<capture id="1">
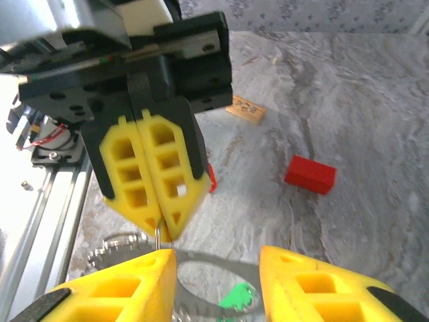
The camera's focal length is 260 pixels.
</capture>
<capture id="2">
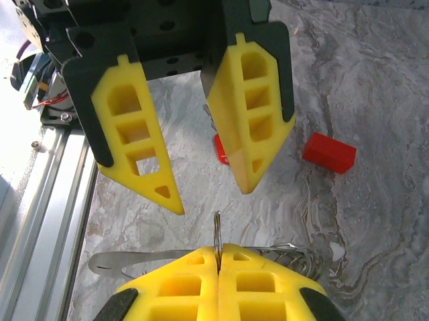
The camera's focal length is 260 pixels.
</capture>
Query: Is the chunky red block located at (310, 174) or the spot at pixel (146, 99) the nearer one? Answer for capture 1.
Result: the spot at pixel (146, 99)
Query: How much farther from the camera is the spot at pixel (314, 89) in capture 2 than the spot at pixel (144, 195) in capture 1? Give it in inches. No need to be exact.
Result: 12 inches
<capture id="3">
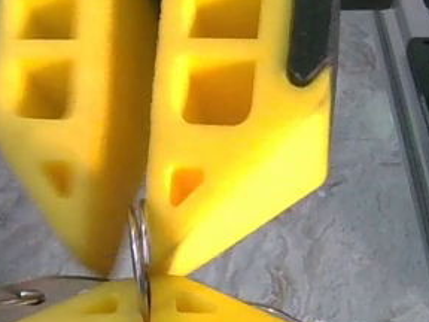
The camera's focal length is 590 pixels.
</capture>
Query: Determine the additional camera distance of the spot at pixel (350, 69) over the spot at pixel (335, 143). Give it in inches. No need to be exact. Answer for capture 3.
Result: 3 inches
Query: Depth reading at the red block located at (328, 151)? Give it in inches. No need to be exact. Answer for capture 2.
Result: 13 inches
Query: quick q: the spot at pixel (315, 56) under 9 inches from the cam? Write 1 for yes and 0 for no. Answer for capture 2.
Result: 0
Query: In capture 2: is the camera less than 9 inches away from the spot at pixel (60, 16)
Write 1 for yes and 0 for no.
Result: 1
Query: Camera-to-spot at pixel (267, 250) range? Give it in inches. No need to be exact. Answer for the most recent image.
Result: 14 inches
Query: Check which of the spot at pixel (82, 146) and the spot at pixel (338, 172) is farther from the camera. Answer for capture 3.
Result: the spot at pixel (338, 172)
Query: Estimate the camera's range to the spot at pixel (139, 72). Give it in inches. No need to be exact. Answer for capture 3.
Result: 4 inches
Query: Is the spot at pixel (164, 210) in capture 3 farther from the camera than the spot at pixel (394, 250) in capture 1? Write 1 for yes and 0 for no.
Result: 0
